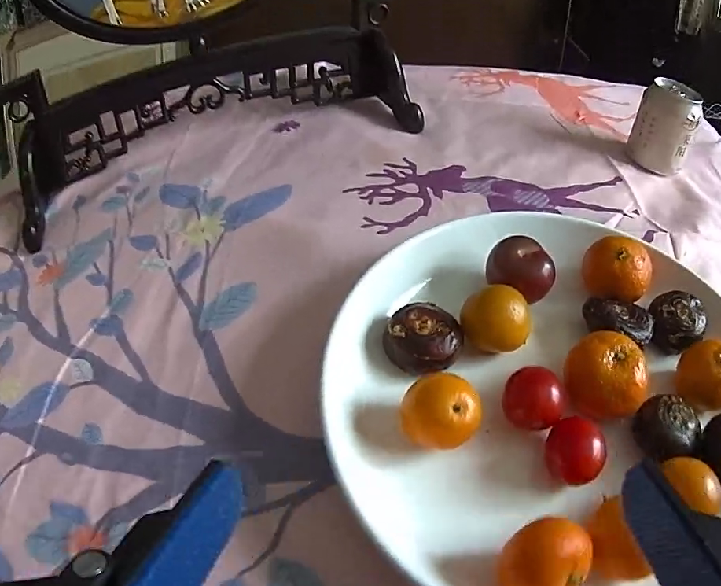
Of the spot at pixel column 435, row 57 and the spot at pixel column 71, row 124, is the latter farther from the camera? (Y/N) N
Tell me the distance from the camera to the spot at pixel column 673, row 155. Report lengths in millimeters. No need to be exact. 388 millimetres
From where the camera sits, does the spot at pixel column 306, row 74 lie nearer than the spot at pixel column 625, row 215? (Y/N) N
Find the distance between the spot at pixel column 153, row 163 and the camera. Report lengths in millimeters. No need to be exact. 423 millimetres
How far away from the viewer does the spot at pixel column 171, row 364 sit in millimeters? No need to be exact. 265 millimetres
